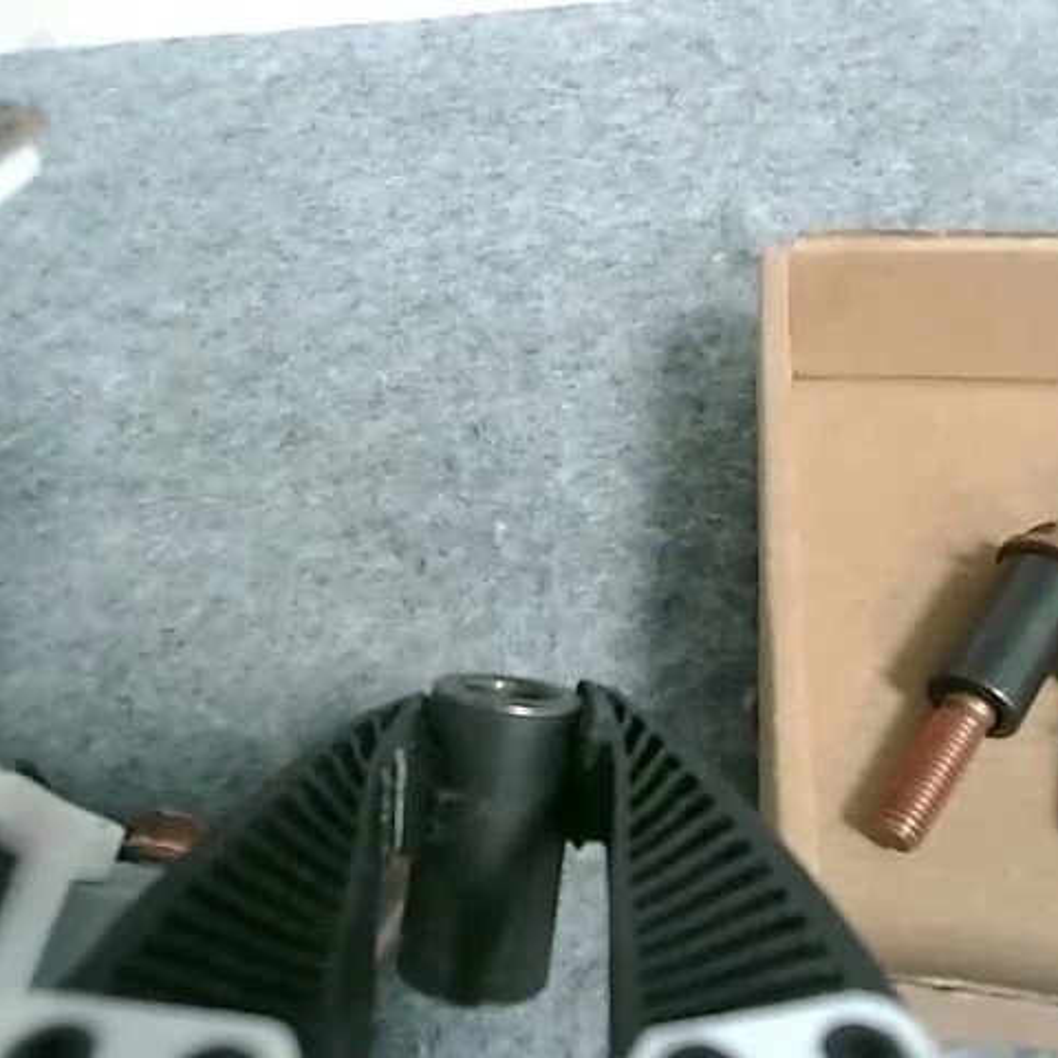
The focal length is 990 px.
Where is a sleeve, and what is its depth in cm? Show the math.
Position in the image: (479, 862)
Opposite edges: (469, 1006), (508, 676)
Apparent size = sqrt((508 - 469)^2 + (1006 - 676)^2) = 332 px
Physical size ≈ 3.9 cm
Depth = focal length * physical size / apparent size = 990 * 3.9 / 332 = 11.6 cm
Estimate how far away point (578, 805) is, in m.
0.122
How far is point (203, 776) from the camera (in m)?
0.195
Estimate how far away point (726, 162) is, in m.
0.306
